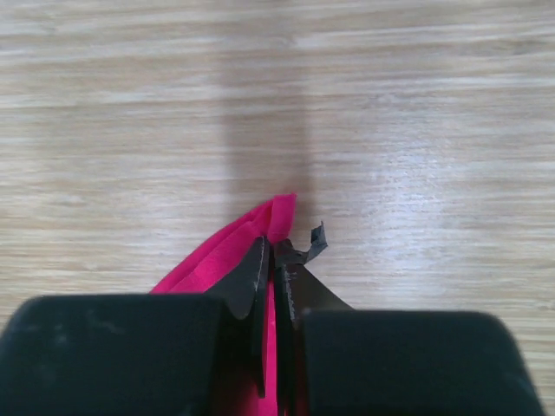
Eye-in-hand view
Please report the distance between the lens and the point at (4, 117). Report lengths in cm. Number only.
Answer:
14.7
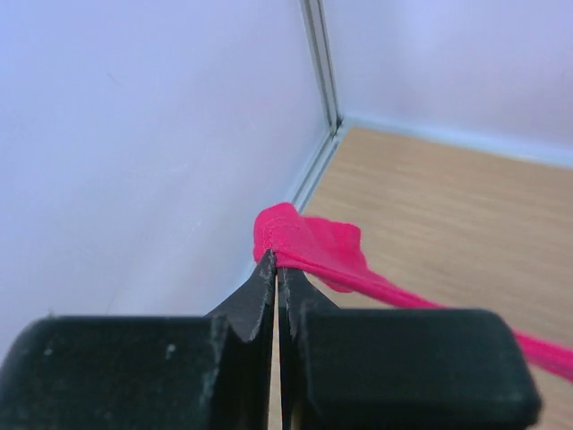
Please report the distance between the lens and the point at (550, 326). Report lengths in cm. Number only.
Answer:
50.9
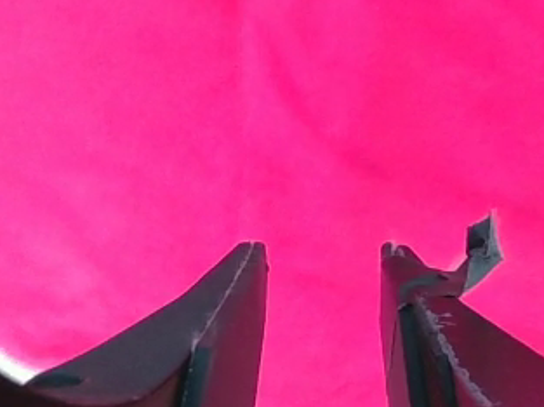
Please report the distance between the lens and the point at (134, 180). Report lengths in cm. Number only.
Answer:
27.1
